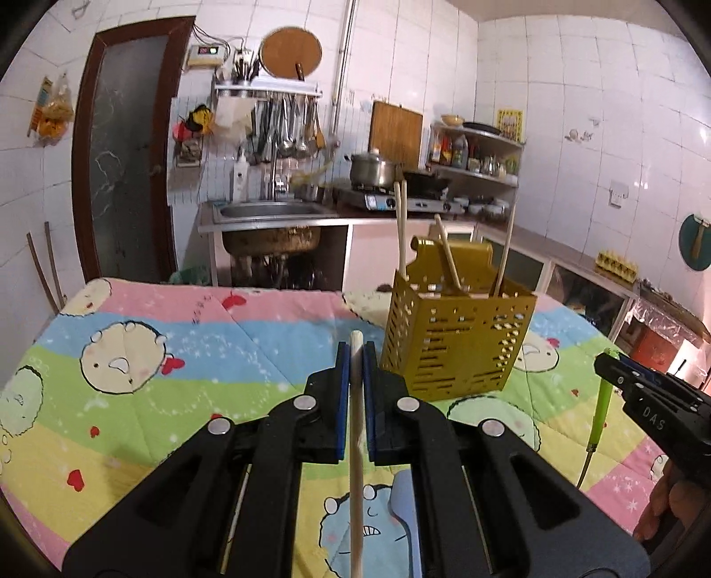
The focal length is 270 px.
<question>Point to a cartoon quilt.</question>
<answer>x=178, y=356</answer>
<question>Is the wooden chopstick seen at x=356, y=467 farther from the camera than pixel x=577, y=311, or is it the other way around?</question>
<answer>pixel x=577, y=311</answer>
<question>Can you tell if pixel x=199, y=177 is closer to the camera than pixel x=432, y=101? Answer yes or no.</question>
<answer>yes</answer>
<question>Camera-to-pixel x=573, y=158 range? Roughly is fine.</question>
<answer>133 cm</answer>
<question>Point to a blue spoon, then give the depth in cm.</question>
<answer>x=402, y=498, 17 cm</answer>
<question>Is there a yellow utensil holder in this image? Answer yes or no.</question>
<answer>yes</answer>
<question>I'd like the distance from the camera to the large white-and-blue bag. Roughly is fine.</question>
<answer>The camera can't see the large white-and-blue bag from here.</answer>
